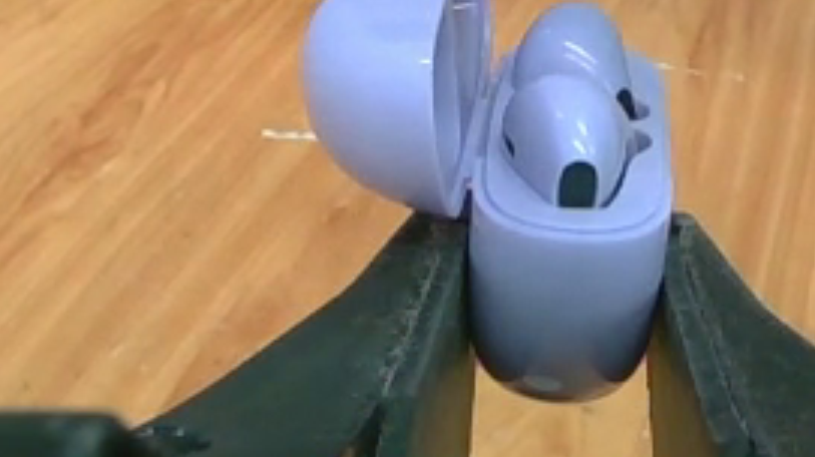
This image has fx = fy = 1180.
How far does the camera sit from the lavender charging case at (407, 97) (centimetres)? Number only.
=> 11
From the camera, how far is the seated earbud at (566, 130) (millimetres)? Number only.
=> 116
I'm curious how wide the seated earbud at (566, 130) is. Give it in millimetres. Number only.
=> 13
